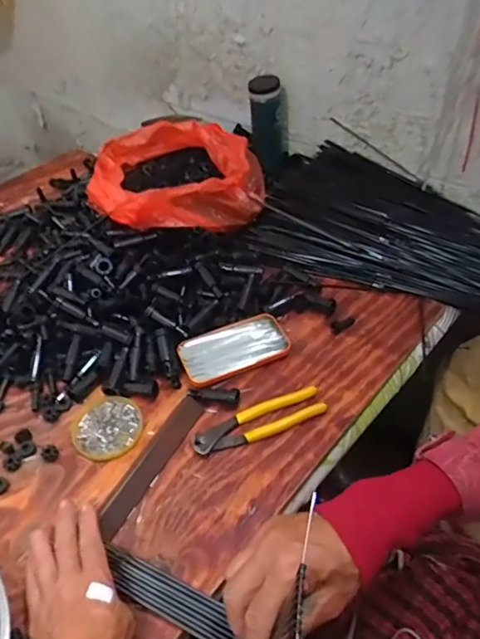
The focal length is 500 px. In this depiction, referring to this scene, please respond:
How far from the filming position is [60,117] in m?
1.674

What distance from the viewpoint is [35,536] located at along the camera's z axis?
48.2 centimetres

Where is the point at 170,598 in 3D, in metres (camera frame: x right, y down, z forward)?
(-0.066, 0.265, 0.473)

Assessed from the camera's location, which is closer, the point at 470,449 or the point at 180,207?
the point at 470,449

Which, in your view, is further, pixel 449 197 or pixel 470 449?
pixel 449 197

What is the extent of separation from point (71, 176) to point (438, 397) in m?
0.863

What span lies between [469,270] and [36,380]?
2.169ft

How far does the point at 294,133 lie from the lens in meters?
1.017

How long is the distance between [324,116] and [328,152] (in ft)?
0.239

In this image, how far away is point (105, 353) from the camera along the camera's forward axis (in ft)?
2.183

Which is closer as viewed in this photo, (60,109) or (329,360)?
(329,360)

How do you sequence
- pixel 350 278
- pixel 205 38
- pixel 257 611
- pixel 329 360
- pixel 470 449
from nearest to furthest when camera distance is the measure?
pixel 257 611, pixel 470 449, pixel 329 360, pixel 350 278, pixel 205 38

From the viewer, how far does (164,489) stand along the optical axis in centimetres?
55.5

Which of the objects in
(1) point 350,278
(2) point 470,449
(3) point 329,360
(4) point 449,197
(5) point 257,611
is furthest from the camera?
(4) point 449,197

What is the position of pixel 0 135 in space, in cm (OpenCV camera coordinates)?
(-89.8, -68.9, 187.1)

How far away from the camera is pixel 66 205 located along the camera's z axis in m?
0.982

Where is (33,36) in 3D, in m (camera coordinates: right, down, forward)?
(-0.612, -0.841, 1.480)

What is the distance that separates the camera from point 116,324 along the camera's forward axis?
2.370 ft

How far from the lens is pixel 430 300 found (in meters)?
0.752

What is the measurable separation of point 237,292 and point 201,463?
28.1 cm

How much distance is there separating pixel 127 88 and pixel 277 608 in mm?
1350

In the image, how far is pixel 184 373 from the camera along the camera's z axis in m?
0.664

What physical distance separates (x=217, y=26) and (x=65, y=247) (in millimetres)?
570
